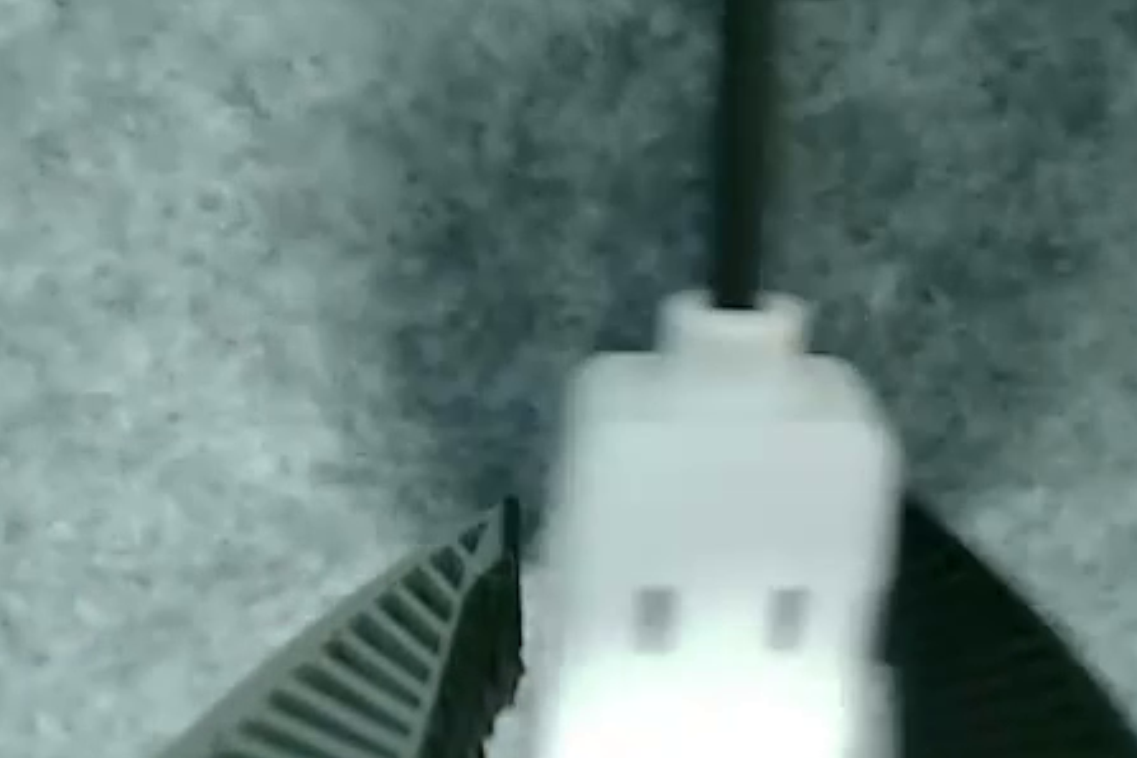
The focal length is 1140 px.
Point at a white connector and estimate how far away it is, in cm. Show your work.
Position in the image: (728, 474)
Edge pixels: (553, 573), (881, 590)
Apparent size = √((881 − 553)² + (590 − 573)²) = 328 px
Real size ≈ 2.9 cm
Depth = focal length × real size ÷ apparent size = 1140 × 2.9 ÷ 328 = 10.1 cm
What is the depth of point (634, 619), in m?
0.10
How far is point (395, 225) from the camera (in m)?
0.11
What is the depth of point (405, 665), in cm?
9.7
